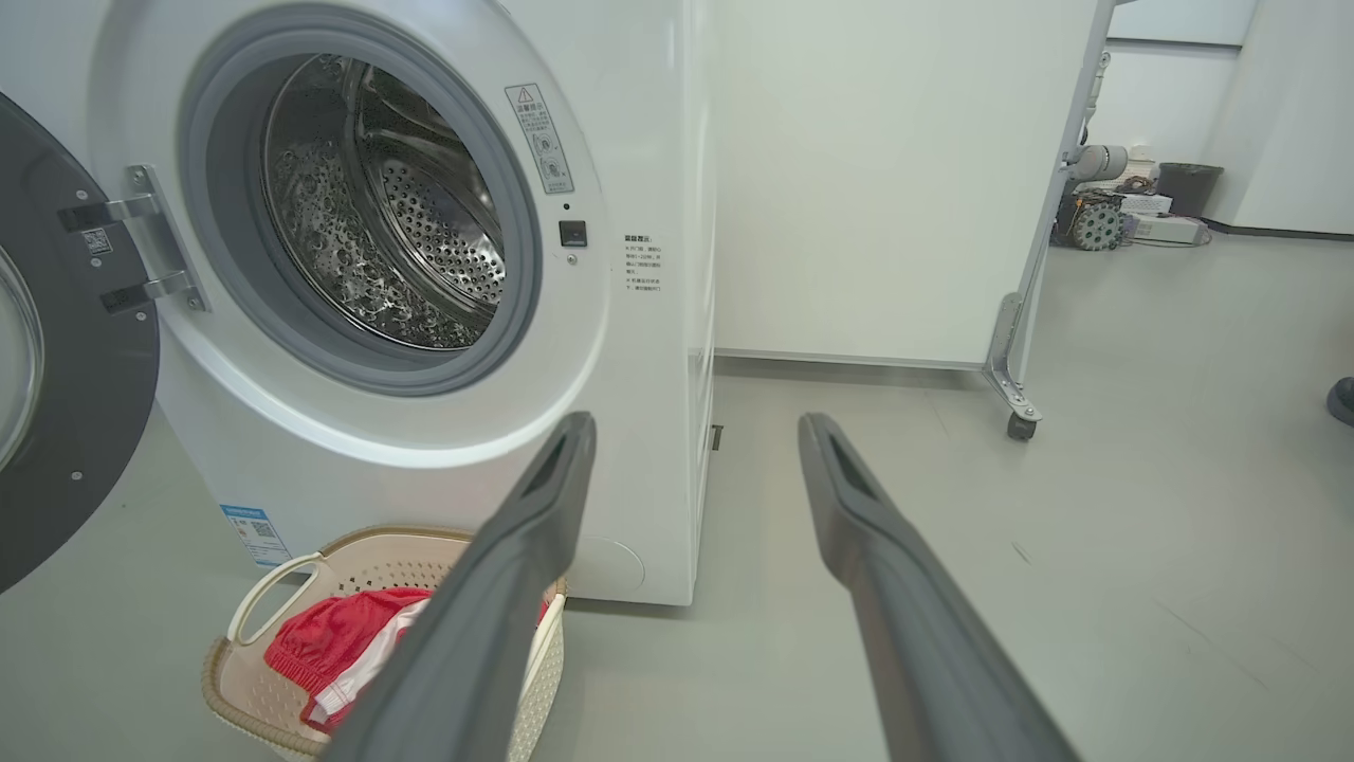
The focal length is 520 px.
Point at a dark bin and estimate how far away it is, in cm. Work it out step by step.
Location: (1189, 185)
Endpoints: (1156, 185), (1212, 193)
Size in the image = sqrt((1212 - 1156)^2 + (193 - 185)^2) = 57 px
Real size ≈ 28.3 cm
Distance = focal length * real size / size in the image = 520 * 28.3 / 57 = 258.2 cm
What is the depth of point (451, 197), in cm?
78.4
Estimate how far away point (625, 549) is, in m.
0.581
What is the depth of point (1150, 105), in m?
2.449
